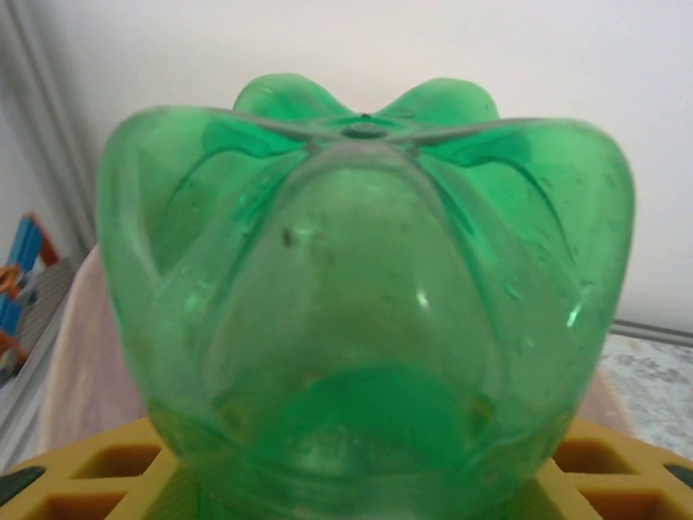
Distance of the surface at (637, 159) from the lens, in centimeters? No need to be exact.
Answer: 46 centimeters.
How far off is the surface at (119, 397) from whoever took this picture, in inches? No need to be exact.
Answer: Approximately 8 inches.
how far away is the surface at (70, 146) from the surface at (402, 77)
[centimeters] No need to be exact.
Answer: 37 centimeters
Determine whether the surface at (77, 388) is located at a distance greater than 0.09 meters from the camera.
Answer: Yes.
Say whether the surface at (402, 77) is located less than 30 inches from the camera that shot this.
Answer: Yes.
